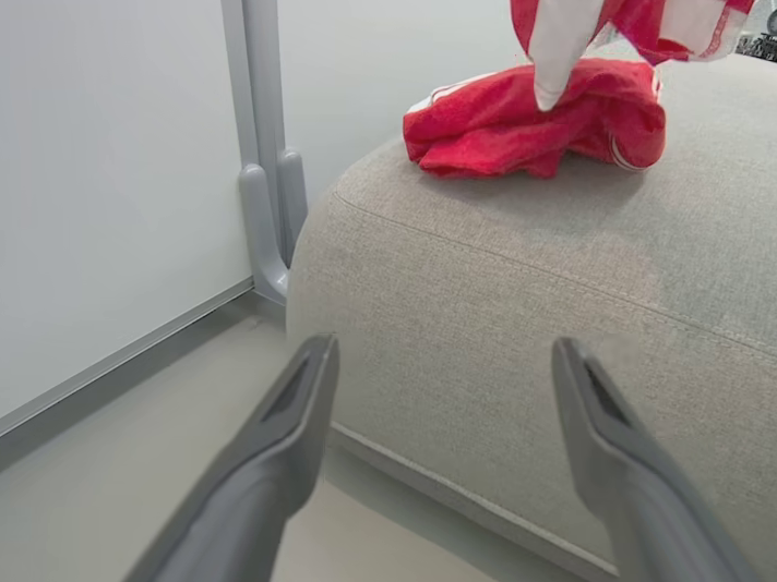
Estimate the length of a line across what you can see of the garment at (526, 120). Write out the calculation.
Actual size: about 18.3 cm
Opposite edges: (403, 131), (662, 110)
Apparent size = sqrt((662 - 403)^2 + (131 - 110)^2) = 260 px
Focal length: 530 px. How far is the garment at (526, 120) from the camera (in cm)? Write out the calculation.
Depth = focal length * actual size / apparent size = 530 * 18.3 / 260 = 37.3 cm
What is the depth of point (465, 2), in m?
0.96
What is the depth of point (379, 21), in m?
0.78
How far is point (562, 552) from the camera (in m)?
0.44
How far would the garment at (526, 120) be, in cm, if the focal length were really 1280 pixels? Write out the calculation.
Depth = focal length * actual size / apparent size = 1280 * 18.3 / 260 = 90.1 cm
